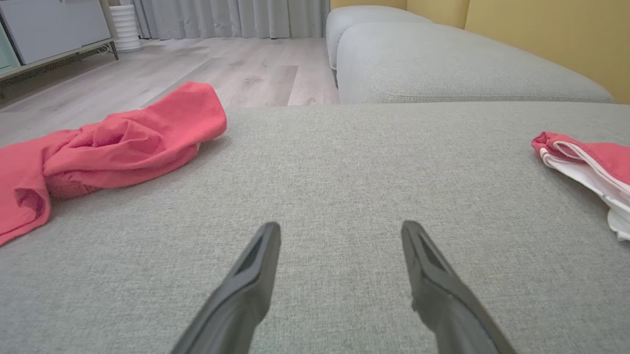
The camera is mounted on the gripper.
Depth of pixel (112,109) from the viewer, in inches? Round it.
64
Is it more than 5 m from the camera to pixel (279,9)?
No
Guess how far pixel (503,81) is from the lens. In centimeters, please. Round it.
63
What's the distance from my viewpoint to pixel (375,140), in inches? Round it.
12
